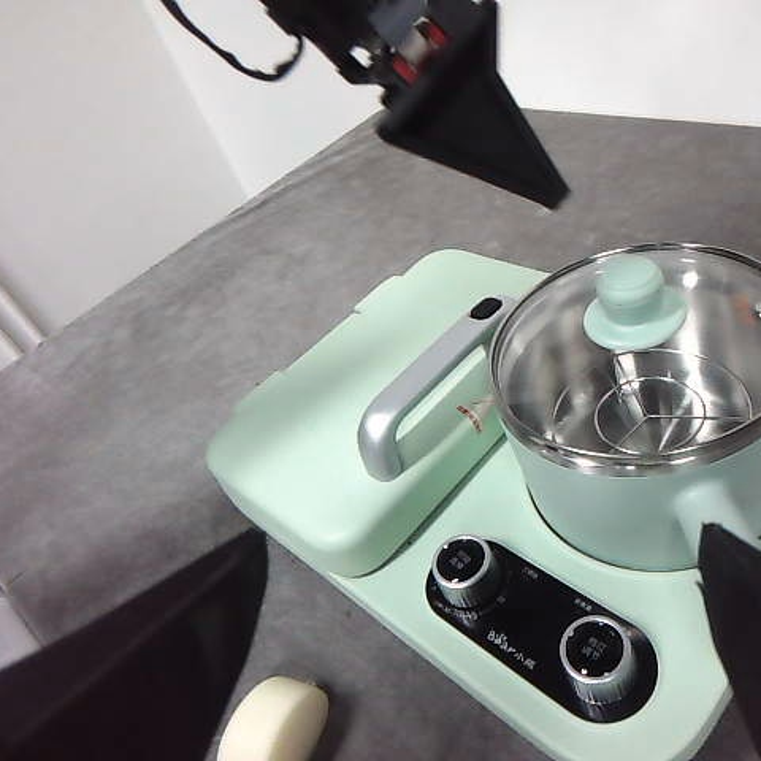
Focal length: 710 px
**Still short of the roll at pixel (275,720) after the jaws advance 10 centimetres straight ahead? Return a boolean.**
True

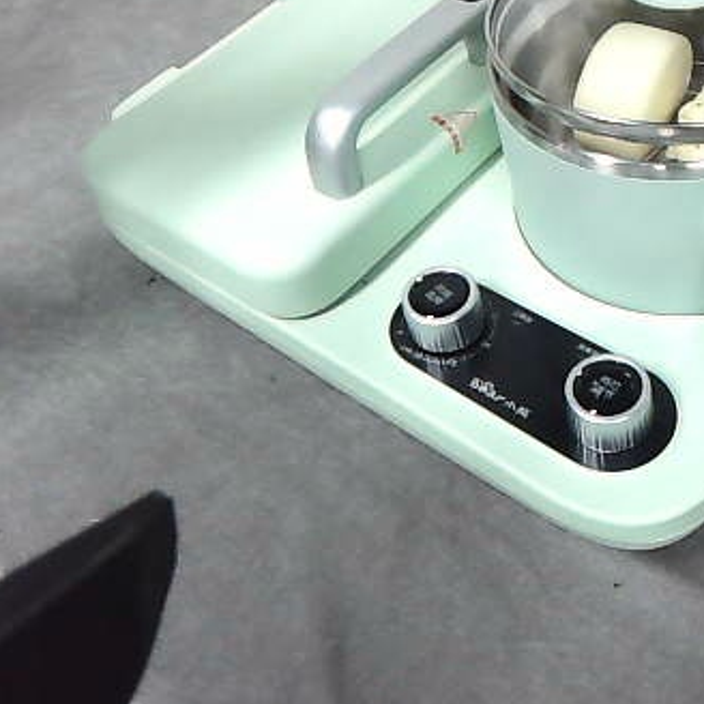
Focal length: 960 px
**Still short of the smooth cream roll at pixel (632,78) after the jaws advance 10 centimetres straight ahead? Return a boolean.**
True

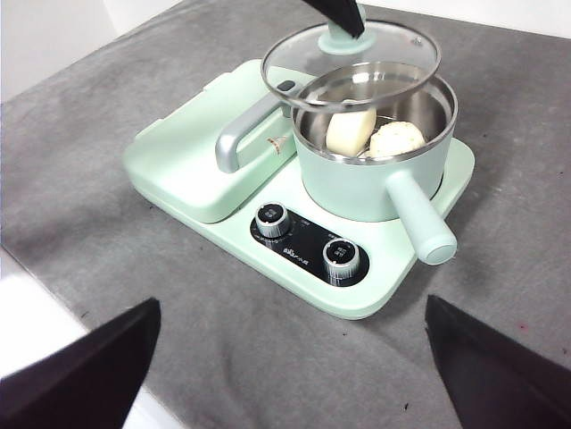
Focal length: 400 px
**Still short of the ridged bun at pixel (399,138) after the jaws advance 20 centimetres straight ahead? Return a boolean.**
True

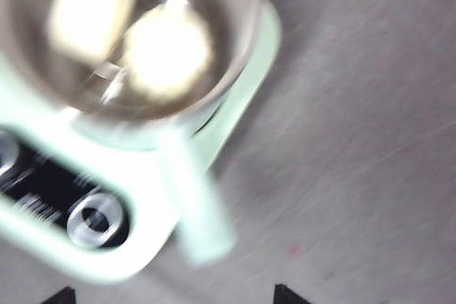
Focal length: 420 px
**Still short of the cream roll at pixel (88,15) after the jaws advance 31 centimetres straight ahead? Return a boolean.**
False

